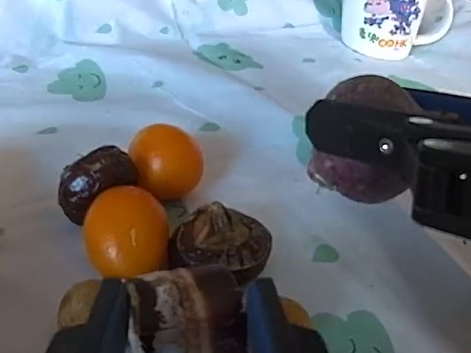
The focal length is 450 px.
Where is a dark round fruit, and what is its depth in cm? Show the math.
Location: (90, 185)
Opposite edges: (60, 206), (127, 154)
Apparent span = √((127 − 60)² + (206 − 154)²) = 85 px
Real span ≈ 3.7 cm
Distance = focal length × real span ÷ apparent span = 450 × 3.7 ÷ 85 = 19.6 cm
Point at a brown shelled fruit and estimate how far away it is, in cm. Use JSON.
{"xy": [221, 245], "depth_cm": 16.9}
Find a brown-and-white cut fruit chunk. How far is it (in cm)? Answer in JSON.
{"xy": [186, 323], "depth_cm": 11.5}
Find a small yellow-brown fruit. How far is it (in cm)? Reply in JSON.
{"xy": [76, 303], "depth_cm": 13.8}
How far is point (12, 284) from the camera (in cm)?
17.4
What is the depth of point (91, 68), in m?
0.343
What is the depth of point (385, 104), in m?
0.149
